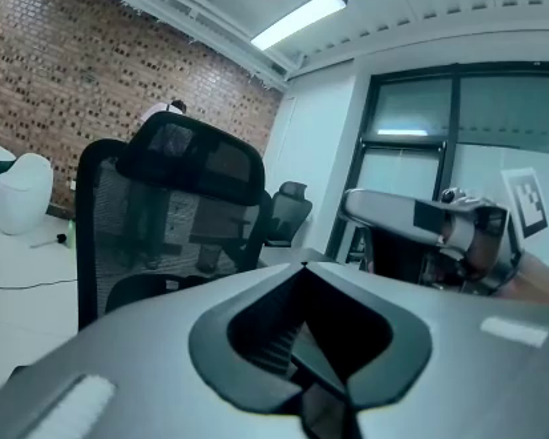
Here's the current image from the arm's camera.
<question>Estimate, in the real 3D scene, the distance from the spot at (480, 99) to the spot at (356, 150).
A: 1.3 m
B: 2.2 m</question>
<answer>A</answer>
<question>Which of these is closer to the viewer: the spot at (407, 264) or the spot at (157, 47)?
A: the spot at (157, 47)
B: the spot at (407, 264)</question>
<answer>B</answer>
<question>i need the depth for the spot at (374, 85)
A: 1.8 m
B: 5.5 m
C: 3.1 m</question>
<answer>A</answer>
